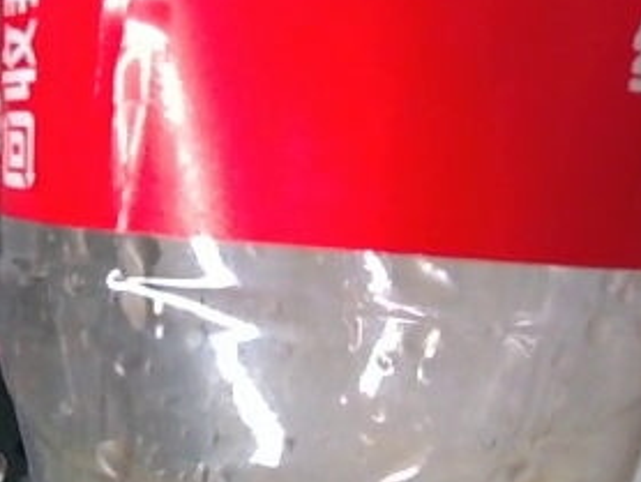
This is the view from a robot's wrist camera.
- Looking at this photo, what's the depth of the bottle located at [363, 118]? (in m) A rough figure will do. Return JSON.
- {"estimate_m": 0.06}
